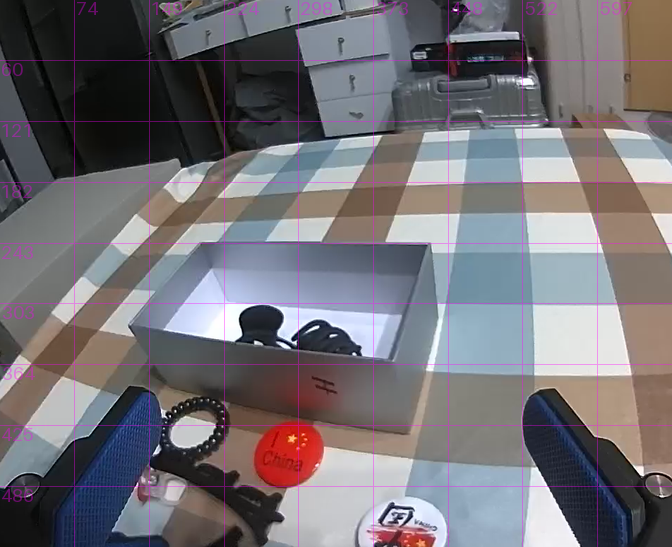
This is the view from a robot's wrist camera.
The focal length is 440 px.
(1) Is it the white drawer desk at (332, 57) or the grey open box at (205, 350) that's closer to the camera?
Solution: grey open box
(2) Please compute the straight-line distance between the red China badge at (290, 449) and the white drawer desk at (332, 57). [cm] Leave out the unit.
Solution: 151.9
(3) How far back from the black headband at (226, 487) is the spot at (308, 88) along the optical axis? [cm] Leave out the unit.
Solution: 159.2
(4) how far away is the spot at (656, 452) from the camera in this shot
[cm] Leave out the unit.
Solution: 17.2
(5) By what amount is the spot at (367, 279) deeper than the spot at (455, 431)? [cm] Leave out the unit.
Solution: 7.3
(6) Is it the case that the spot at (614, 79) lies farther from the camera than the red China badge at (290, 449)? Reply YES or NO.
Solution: YES.
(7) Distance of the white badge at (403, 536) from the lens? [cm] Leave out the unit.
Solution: 17.8
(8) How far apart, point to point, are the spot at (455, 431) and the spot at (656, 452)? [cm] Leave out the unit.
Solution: 11.8
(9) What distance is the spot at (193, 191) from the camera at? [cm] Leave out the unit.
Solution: 61.3
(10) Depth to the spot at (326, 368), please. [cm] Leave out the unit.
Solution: 21.7
